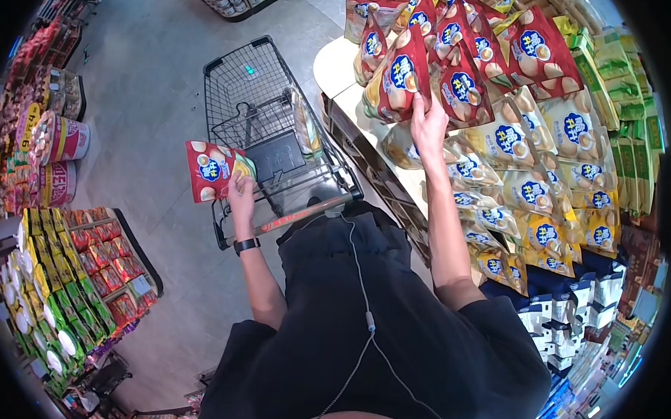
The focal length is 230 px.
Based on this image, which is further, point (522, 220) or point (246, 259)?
point (522, 220)

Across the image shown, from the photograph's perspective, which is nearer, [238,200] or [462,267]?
[462,267]

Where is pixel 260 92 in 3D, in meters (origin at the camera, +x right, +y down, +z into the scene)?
(-0.380, -0.599, 1.010)

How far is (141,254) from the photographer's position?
159.3 cm

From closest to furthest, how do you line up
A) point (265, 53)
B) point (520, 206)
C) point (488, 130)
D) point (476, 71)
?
point (476, 71), point (488, 130), point (520, 206), point (265, 53)

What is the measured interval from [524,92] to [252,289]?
2.724 feet

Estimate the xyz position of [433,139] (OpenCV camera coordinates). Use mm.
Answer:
(175, -123, 367)

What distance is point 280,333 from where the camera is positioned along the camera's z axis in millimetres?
257

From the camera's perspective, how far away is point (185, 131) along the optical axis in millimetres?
1448

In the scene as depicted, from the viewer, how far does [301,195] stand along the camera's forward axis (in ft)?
4.91

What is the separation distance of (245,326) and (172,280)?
1.87 meters

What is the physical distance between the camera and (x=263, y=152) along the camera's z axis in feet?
2.72

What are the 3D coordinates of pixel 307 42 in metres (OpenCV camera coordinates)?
(-0.202, -1.304, 1.423)

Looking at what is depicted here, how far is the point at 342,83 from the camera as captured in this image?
74.0 centimetres

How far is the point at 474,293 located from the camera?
1.024 ft

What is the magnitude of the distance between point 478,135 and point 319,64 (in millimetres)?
598

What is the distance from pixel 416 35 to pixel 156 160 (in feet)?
6.79

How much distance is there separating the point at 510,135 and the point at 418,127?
0.32 meters

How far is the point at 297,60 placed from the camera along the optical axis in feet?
4.54

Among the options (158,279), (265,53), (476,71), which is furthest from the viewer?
(158,279)

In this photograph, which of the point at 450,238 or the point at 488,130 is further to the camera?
the point at 488,130

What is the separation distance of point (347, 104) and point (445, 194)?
53.2 centimetres

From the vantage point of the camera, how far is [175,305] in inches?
65.88
